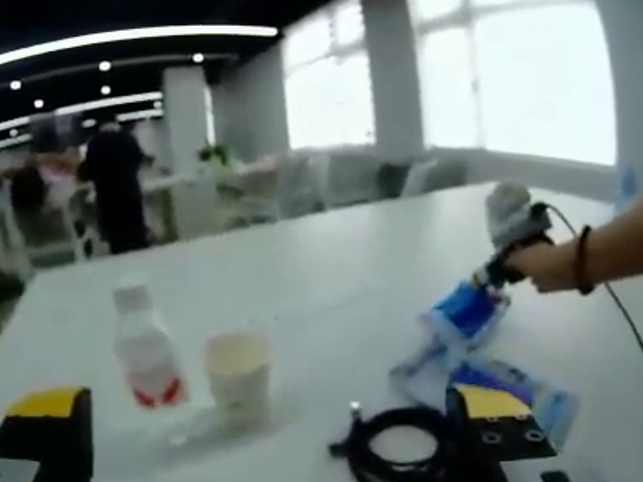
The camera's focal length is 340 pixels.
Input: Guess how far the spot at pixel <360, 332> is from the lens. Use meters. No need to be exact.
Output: roughly 0.5 m
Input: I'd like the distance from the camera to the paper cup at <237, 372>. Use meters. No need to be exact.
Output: roughly 0.3 m
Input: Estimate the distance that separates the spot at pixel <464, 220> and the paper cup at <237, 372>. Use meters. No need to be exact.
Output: roughly 1.0 m
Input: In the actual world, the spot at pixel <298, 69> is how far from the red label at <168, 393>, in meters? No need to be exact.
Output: roughly 4.6 m
